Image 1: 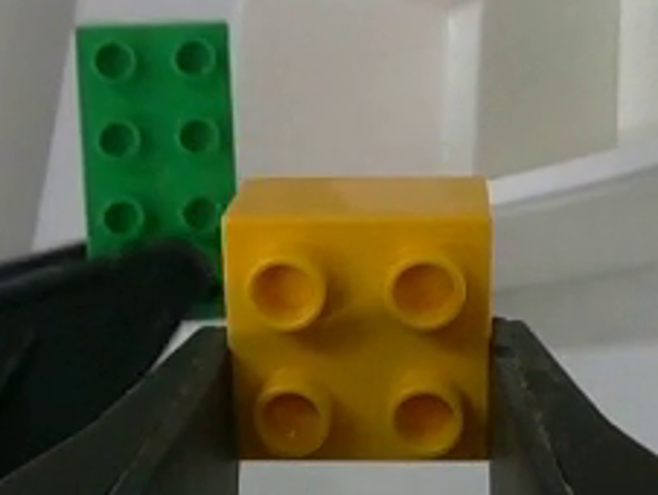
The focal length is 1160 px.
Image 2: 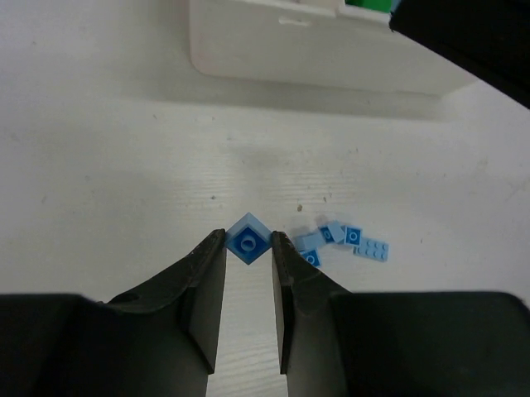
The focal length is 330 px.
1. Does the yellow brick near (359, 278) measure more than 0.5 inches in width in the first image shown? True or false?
true
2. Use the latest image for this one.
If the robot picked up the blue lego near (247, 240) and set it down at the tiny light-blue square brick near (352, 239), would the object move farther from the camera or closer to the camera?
farther
